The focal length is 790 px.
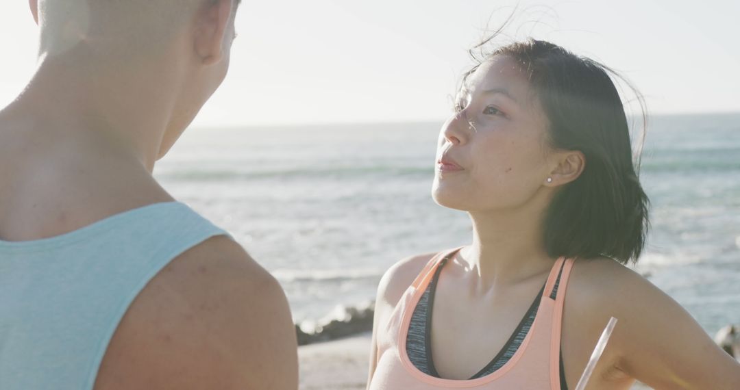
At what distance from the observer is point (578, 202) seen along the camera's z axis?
2791mm

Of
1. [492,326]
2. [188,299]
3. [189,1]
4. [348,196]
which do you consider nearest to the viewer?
[188,299]

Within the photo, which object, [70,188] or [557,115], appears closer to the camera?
[70,188]

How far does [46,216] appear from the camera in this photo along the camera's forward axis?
3.91 ft

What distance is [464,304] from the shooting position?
277 cm

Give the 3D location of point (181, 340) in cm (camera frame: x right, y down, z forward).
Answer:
(-27, 21, 114)

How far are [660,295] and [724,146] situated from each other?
42.4m

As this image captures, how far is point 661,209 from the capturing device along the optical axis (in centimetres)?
2161

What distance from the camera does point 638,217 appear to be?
109 inches

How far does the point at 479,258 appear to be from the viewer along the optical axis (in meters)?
2.85

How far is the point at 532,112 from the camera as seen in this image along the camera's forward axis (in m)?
2.76

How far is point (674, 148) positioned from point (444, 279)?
137 ft

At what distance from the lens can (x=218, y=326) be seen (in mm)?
1155

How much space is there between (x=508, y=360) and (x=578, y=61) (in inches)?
42.4

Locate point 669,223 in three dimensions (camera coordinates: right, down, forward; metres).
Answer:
(7.19, 0.68, 19.11)

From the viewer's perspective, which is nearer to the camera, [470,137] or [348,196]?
[470,137]

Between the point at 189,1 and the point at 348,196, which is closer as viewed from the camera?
the point at 189,1

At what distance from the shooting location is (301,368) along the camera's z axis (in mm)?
7402

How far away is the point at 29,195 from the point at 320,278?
12.6 m

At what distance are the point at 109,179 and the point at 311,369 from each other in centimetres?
635

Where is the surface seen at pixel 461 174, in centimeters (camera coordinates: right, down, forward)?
(32, -7, 274)

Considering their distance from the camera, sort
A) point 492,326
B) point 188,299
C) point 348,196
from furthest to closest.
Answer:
point 348,196, point 492,326, point 188,299

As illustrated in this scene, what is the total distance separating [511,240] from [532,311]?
1.08 feet
